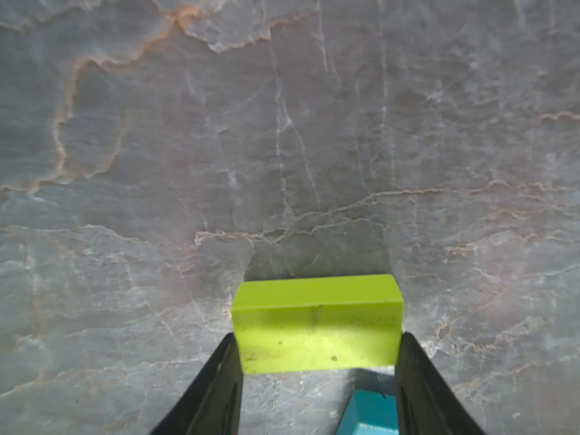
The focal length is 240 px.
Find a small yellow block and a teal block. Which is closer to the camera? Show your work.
Small yellow block: pixel (313, 323), depth ≈ 8.7 cm
Teal block: pixel (371, 411), depth ≈ 10.7 cm
Compare the depths: 8.7 < 10.7
Closer to the camera: small yellow block
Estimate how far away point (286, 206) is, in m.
0.089
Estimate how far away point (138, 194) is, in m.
0.088
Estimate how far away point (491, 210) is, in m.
0.091
